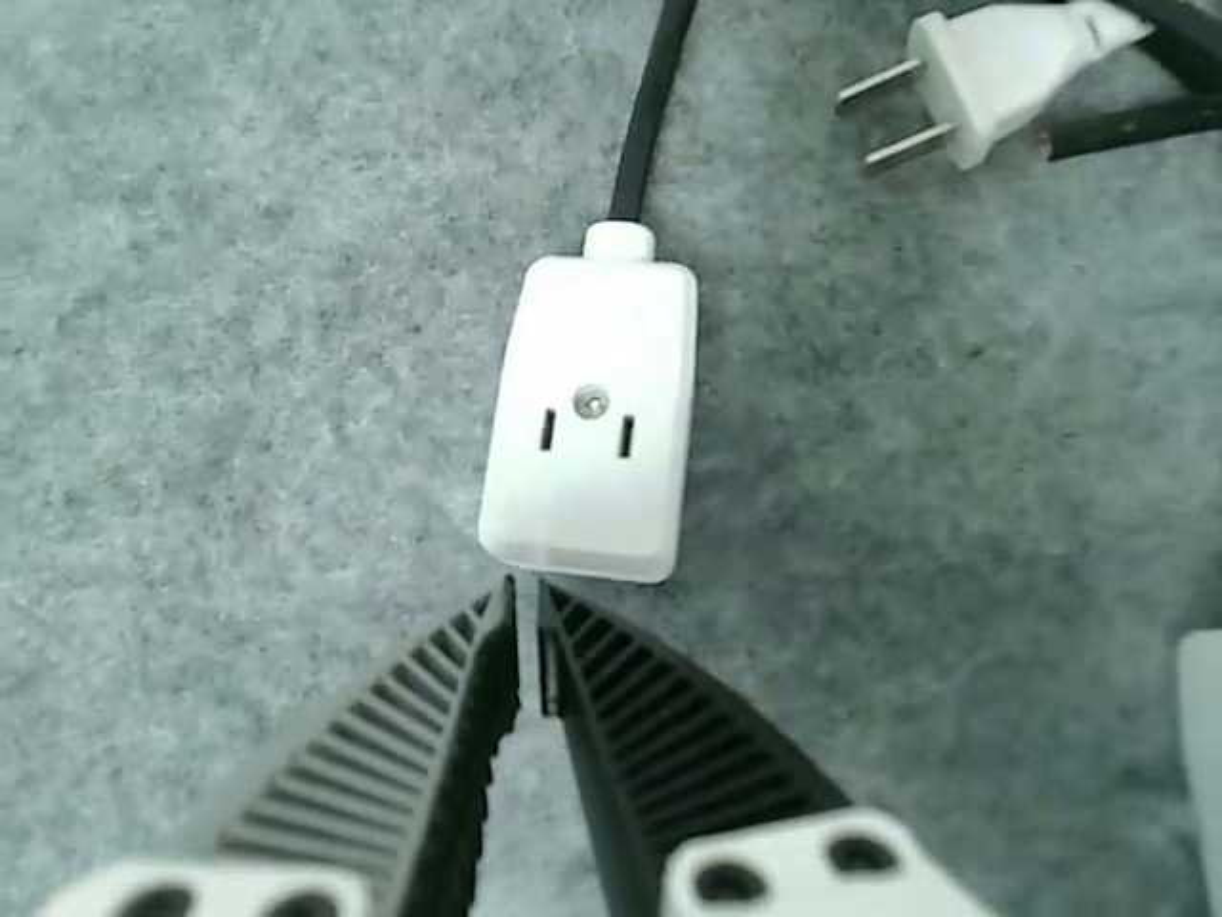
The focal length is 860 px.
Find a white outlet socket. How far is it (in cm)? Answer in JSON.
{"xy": [589, 446], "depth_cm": 12.8}
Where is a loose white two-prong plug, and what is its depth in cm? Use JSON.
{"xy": [974, 79], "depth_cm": 13.5}
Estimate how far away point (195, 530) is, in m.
0.159
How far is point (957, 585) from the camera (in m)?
0.142
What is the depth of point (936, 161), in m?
0.147
